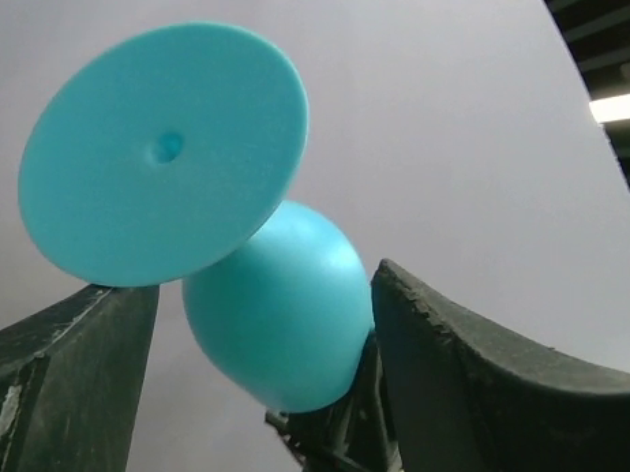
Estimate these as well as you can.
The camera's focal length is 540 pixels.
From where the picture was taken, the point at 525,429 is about 64mm away.
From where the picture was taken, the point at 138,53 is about 125mm away.
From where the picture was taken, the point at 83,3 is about 616mm away.
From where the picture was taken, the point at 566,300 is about 719mm away.
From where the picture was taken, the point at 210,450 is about 707mm away.
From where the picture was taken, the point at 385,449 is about 263mm away.
